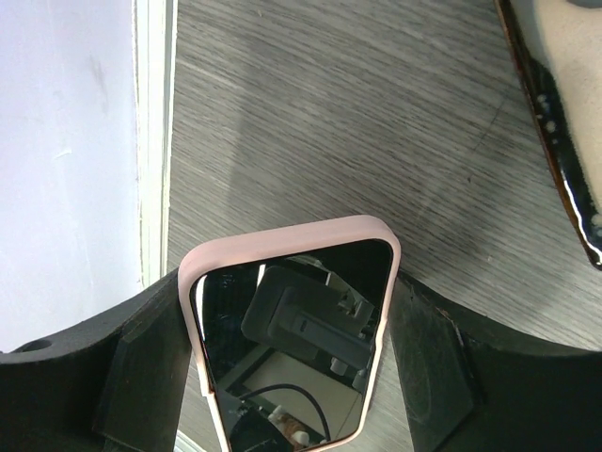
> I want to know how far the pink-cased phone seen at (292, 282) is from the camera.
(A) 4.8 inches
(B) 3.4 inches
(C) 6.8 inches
(A)
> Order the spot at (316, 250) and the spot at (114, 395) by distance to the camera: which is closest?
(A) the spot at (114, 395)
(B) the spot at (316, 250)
(A)
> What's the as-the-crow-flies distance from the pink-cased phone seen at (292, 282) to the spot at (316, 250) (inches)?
0.6 inches
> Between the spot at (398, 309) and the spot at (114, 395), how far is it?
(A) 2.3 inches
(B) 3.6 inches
(B)
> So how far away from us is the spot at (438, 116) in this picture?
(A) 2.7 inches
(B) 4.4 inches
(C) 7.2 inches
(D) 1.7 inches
(B)
